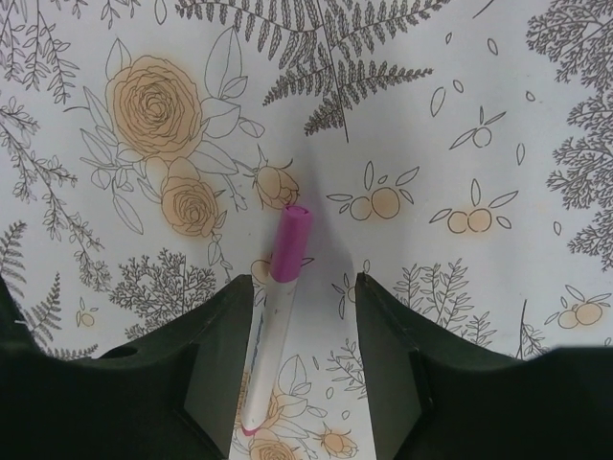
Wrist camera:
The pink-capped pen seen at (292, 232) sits 2 centimetres from the gripper's fingertips.
